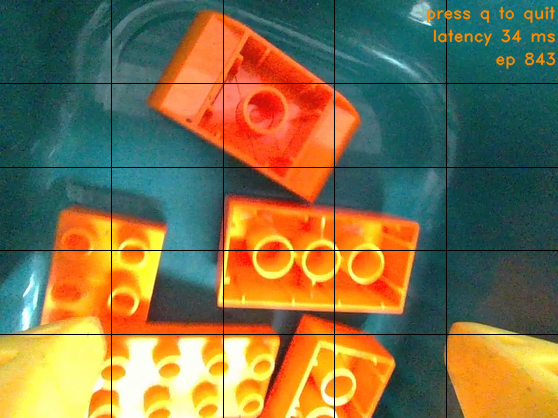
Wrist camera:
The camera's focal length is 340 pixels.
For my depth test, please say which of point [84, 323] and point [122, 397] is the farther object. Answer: Point [122, 397].
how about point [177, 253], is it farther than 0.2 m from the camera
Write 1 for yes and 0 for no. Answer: 0
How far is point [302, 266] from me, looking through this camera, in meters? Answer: Approx. 0.111 m.
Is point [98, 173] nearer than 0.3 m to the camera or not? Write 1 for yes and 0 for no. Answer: 1
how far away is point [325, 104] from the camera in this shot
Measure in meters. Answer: Approx. 0.103 m.
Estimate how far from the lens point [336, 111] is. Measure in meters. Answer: Approx. 0.105 m.
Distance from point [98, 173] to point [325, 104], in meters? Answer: Approx. 0.076 m.
